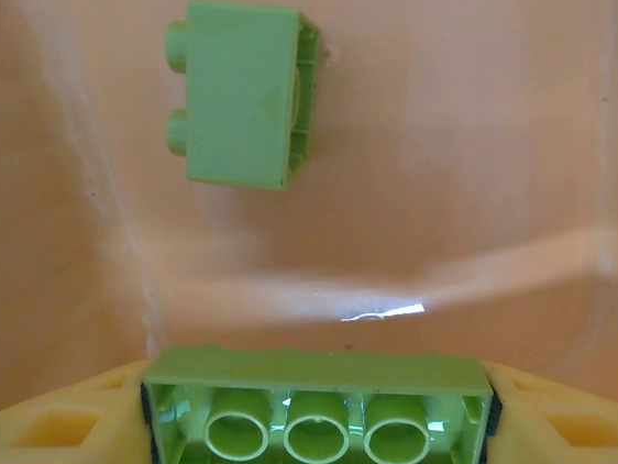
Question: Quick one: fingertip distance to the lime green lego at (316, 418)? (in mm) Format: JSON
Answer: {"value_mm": 18}

